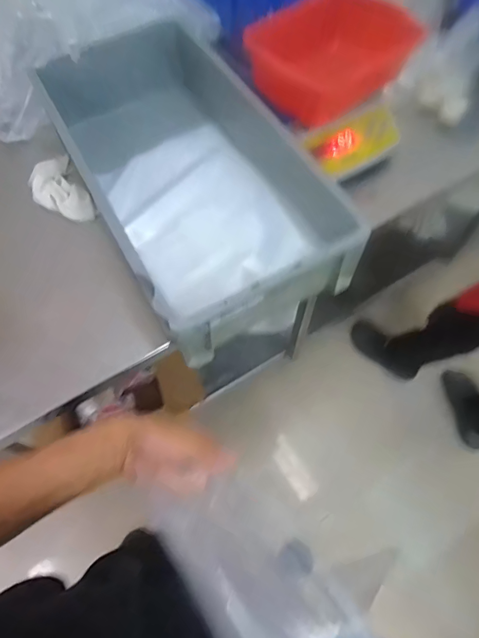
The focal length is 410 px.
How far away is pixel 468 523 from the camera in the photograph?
54.72 inches

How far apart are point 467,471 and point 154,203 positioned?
1370 mm

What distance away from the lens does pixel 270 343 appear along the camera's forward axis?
1.38 m

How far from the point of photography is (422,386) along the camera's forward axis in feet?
4.99

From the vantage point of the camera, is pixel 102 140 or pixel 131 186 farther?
pixel 102 140

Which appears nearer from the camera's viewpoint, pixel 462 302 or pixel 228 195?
pixel 228 195

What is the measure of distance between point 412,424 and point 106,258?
1.32 metres

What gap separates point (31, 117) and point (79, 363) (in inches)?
23.87

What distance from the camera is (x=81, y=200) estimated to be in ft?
2.65

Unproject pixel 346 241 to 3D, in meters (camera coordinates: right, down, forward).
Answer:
(0.154, -0.111, 0.587)

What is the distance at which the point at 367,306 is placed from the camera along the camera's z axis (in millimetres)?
1514

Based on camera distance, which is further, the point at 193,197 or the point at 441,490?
the point at 441,490

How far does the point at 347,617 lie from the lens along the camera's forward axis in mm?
307

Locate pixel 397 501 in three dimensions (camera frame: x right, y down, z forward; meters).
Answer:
(0.592, 0.685, 1.528)

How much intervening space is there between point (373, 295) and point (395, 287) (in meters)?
0.09

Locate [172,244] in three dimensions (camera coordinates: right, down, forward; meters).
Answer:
(-0.126, -0.139, 0.764)

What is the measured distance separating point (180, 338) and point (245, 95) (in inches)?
19.93

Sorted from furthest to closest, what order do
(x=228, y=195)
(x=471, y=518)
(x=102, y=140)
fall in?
(x=471, y=518), (x=102, y=140), (x=228, y=195)

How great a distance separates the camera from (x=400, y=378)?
5.013 feet

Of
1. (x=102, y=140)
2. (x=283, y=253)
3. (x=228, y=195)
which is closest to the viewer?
(x=283, y=253)

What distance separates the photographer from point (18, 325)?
845 millimetres

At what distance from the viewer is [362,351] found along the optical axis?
1566mm

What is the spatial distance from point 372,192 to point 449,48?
1.226ft
